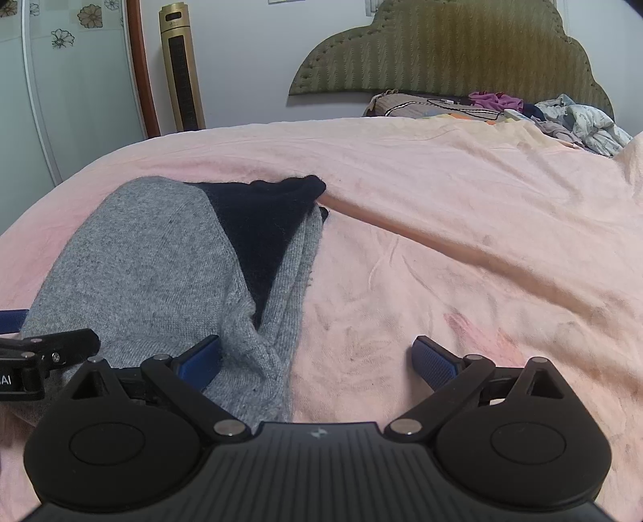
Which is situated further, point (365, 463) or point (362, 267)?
point (362, 267)

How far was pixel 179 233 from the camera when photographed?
7.06 inches

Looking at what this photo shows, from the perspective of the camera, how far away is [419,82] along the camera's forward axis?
1165mm

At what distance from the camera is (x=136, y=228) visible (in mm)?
182

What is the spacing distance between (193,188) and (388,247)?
157mm

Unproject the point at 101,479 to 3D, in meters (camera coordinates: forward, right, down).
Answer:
(0.034, -0.039, 0.037)

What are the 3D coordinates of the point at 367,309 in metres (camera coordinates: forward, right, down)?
(0.176, 0.028, 0.023)

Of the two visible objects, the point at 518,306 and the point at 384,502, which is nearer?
the point at 384,502

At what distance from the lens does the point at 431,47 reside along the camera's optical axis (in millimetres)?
1046

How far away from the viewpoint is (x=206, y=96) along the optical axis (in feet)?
4.033

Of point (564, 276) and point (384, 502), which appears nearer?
point (384, 502)

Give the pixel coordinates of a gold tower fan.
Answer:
(181, 68)

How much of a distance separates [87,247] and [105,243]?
0.058 ft

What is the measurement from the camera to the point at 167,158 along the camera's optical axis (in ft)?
1.461

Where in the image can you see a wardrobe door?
(72,80)

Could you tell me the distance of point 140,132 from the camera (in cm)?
124.5

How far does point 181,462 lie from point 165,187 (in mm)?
225

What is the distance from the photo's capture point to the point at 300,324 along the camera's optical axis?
16.3cm

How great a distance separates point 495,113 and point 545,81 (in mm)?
636
